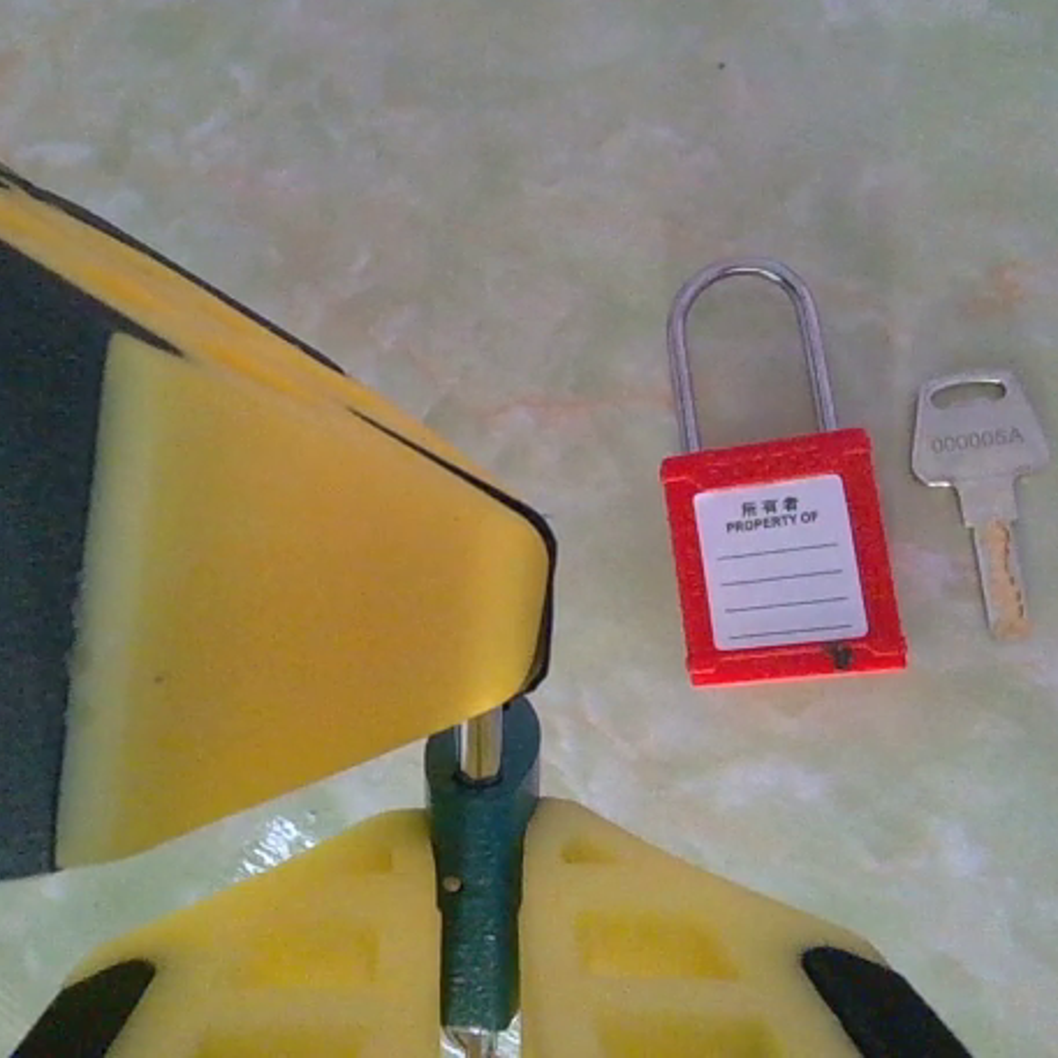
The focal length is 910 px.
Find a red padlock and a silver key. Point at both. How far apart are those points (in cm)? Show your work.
Red padlock: at (774, 519), depth ≈ 16.9 cm
Silver key: at (975, 443), depth ≈ 17.6 cm
Offset across the image ≈ 4.5 cm
Depth offset = 17.6 - 16.9 = 0.7 cm
Distance = √(offset across the image² + depth offset²) = √(4.5² + 0.7²) = 4.6 cm
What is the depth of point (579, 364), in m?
0.21
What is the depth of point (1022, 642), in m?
0.17
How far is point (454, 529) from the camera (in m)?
0.07
